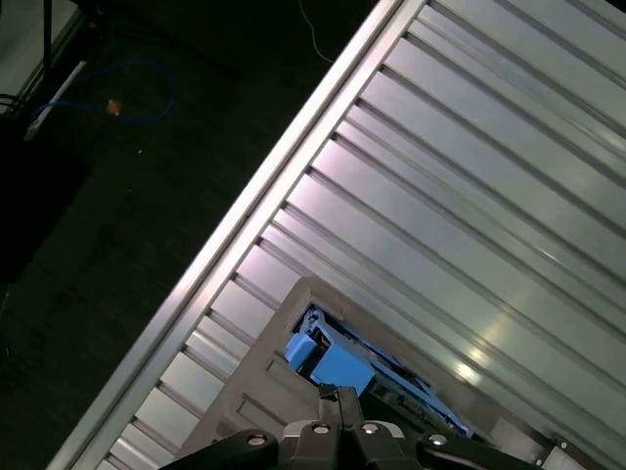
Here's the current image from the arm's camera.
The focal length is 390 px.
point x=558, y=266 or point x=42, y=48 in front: Point x=558, y=266
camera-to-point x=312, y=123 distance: 365 mm
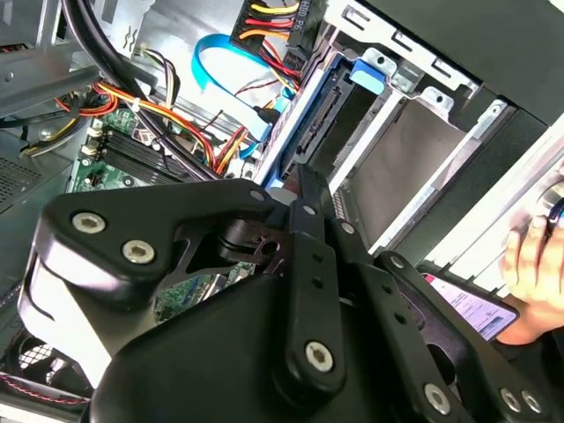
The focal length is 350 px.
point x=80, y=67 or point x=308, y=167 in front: Point x=308, y=167
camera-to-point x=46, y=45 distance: 209 mm
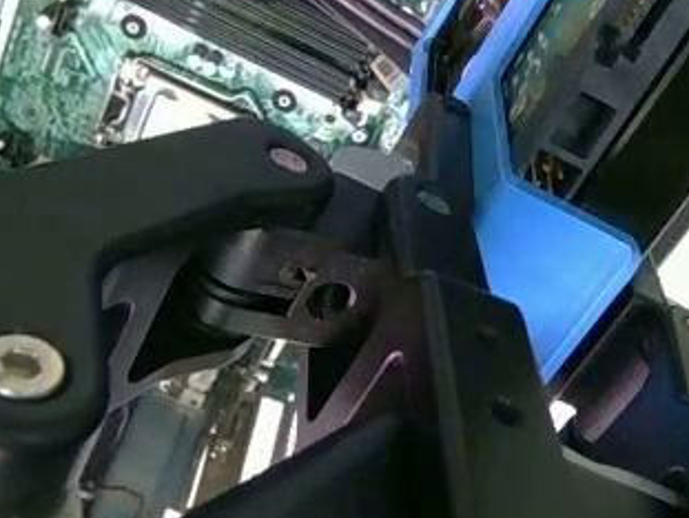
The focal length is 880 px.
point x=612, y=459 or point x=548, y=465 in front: Point x=548, y=465
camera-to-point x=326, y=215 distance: 111 mm
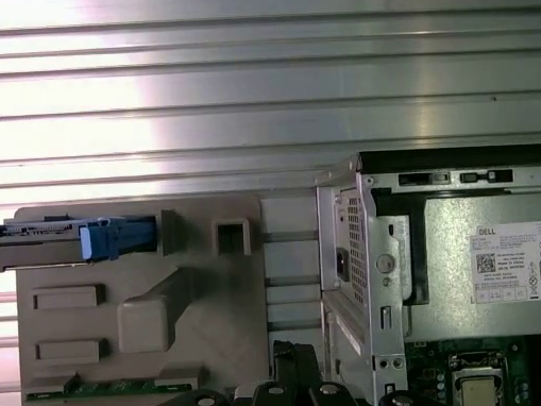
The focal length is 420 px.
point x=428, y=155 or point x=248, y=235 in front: Point x=428, y=155
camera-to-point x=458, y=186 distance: 216 mm
